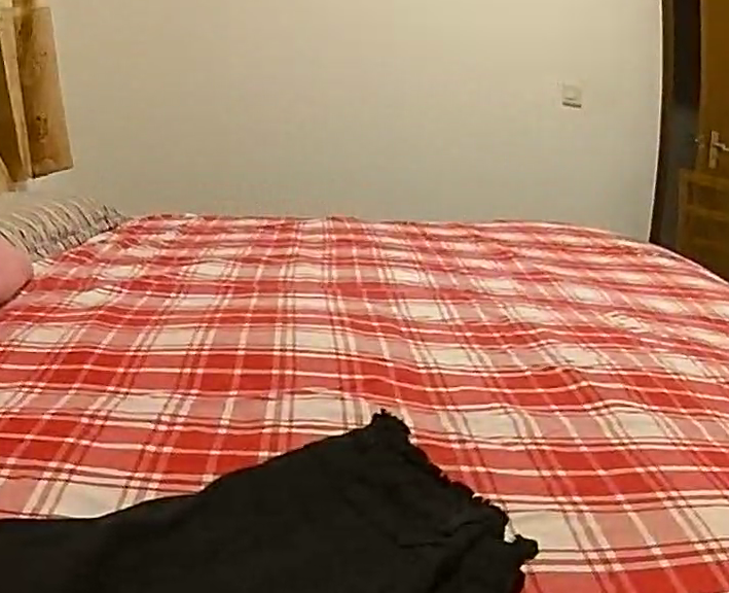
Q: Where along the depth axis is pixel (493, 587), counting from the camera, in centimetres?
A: 32.5 centimetres, roughly.
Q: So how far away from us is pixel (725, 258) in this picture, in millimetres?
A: About 2457 millimetres from the camera.
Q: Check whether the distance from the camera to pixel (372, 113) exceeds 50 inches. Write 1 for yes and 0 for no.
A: 1
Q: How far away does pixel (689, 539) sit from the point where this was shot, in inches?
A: Close to 16.4 inches.
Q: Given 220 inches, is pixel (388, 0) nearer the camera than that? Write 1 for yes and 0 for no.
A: 1
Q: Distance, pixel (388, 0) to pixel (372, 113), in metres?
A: It's about 0.477 metres.
